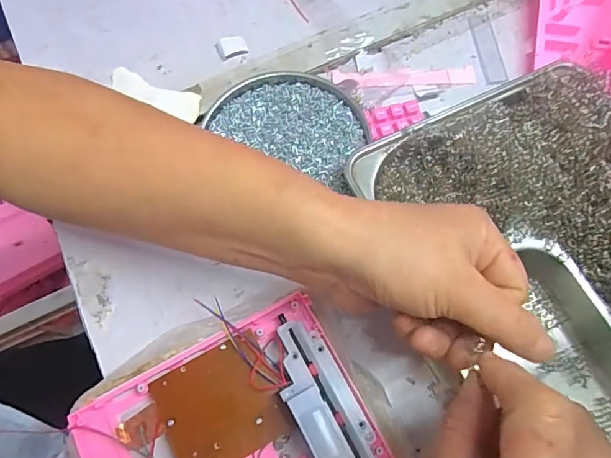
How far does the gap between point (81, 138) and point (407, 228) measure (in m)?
0.17

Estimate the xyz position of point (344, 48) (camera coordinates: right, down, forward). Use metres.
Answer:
(0.035, -0.163, 0.415)

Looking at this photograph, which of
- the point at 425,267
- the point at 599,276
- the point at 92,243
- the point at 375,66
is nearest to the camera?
the point at 425,267

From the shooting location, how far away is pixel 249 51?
414 millimetres

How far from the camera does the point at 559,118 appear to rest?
0.33 meters

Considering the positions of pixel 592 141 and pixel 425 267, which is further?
pixel 592 141

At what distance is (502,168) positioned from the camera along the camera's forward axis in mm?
314

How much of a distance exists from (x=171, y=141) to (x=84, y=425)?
18.8 cm

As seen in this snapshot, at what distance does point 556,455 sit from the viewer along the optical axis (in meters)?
0.15

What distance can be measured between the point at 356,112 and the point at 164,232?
0.20m

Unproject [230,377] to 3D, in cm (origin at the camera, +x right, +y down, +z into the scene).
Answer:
(-4.8, 9.4, 29.3)

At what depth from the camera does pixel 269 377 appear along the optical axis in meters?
0.29

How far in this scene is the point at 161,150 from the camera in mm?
228

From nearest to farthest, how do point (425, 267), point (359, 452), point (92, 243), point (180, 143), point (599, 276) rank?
point (425, 267) → point (180, 143) → point (359, 452) → point (599, 276) → point (92, 243)

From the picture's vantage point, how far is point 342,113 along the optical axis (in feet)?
1.25

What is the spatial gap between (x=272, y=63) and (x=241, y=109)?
0.191 feet

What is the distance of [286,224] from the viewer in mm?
218

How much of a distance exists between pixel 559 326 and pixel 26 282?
757 millimetres

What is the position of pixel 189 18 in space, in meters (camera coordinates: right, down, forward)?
(-0.108, -0.196, 0.429)

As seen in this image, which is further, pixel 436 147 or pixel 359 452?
pixel 436 147

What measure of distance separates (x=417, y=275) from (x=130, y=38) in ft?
1.17

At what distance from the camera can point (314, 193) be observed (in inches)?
8.68

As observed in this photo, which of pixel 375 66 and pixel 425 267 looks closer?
pixel 425 267
